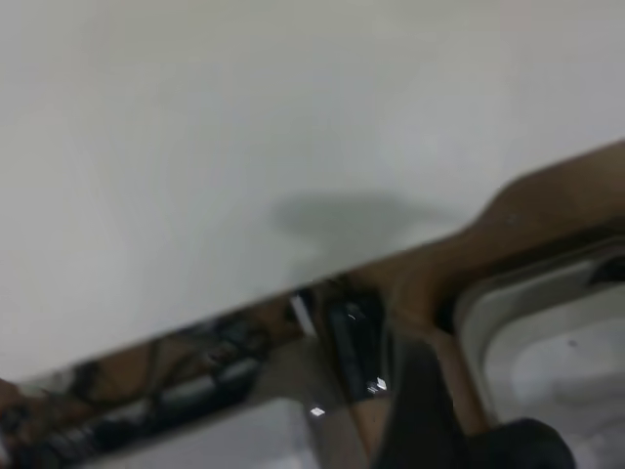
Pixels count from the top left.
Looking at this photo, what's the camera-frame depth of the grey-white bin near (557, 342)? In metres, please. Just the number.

1.036

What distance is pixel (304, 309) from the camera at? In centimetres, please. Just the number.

128.7

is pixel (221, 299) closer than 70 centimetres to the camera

Yes

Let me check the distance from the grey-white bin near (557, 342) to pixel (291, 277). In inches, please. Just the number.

28.3

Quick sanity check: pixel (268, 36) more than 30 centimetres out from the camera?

Yes

